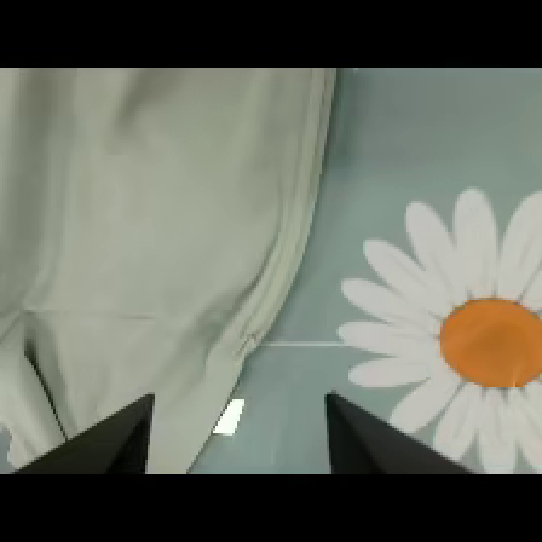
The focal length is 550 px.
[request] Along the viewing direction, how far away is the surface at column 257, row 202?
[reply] 24.2 cm from the camera.
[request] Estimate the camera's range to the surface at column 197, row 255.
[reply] Estimated at 26.6 cm.
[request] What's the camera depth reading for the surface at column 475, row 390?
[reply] That's 22.5 cm.
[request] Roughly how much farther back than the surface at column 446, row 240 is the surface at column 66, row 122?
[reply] My estimate is 6.1 cm.
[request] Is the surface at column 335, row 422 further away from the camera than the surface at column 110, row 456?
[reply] yes
